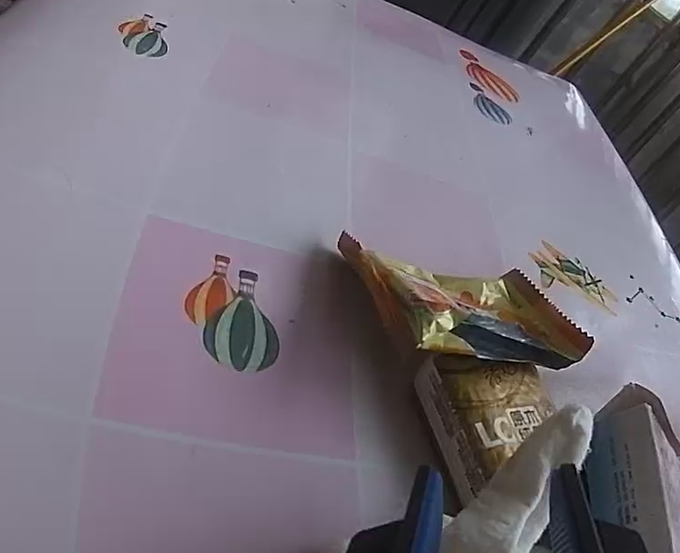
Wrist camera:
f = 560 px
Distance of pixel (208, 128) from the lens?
around 29.5 centimeters
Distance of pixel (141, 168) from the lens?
around 25.5 centimeters
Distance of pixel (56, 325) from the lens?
around 18.7 centimeters
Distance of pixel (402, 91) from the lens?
around 42.5 centimeters
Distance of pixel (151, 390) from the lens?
around 18.7 centimeters
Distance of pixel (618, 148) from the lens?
around 154.5 centimeters
